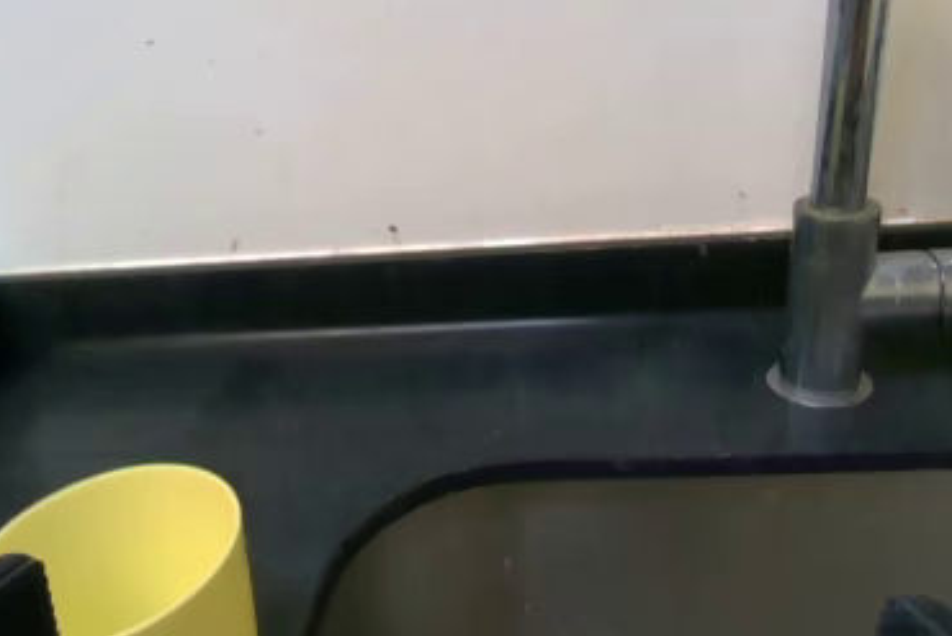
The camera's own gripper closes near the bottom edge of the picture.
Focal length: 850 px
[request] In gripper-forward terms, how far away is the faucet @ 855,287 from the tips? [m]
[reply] 0.270 meters or so.
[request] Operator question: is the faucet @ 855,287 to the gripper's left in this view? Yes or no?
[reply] no
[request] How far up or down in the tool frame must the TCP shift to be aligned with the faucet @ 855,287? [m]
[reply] Go 0.085 meters down.
